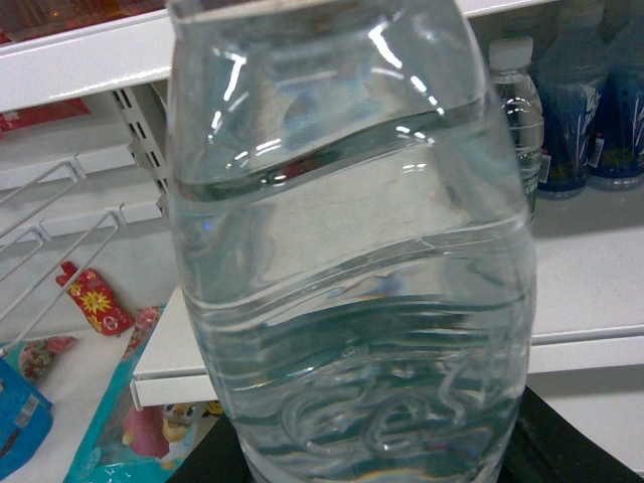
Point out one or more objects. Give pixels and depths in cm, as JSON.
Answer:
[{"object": "white shelf", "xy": [584, 292], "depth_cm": 38.6}]

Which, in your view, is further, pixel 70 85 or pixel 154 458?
pixel 154 458

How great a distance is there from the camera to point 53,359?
2.626ft

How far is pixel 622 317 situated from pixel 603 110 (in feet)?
0.833

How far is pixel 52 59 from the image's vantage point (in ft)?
0.706

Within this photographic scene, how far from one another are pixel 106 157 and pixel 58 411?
0.450 meters

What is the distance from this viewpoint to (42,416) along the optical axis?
2.176 ft

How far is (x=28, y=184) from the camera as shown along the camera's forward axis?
615 millimetres

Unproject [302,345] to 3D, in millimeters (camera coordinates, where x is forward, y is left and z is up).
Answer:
(94, 6, -22)

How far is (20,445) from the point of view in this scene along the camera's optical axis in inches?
24.31

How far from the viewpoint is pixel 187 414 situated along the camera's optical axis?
0.600 meters

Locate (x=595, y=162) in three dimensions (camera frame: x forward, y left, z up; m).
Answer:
(0.499, -0.333, 0.110)

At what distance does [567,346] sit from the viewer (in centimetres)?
35.0

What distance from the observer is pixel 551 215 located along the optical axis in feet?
1.601

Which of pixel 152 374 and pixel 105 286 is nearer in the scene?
pixel 152 374

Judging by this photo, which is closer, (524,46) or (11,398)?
(524,46)

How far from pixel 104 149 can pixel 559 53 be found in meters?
0.611

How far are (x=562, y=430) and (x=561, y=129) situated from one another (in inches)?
19.17
